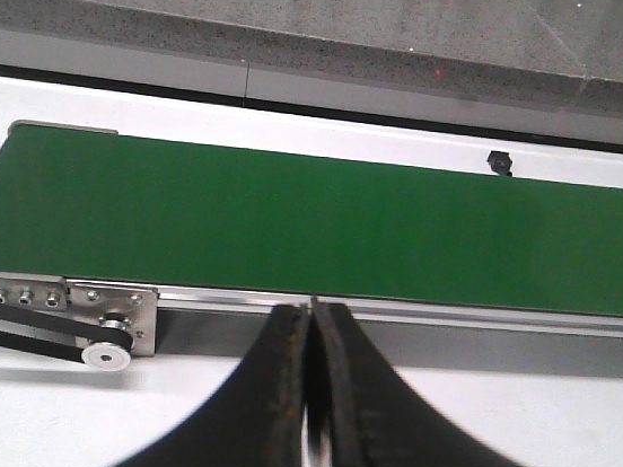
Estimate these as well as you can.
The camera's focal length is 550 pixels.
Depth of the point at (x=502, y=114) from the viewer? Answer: approx. 65.4 centimeters
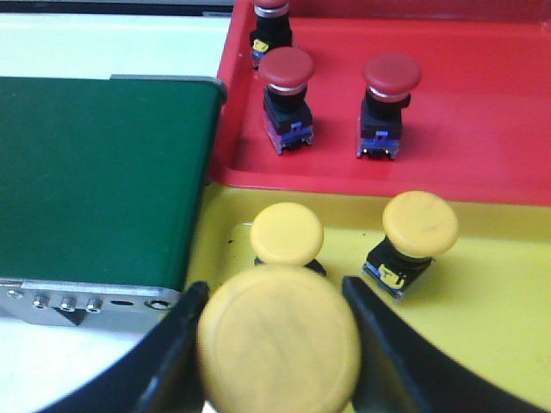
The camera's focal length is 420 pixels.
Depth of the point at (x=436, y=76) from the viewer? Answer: approx. 38.6 centimeters
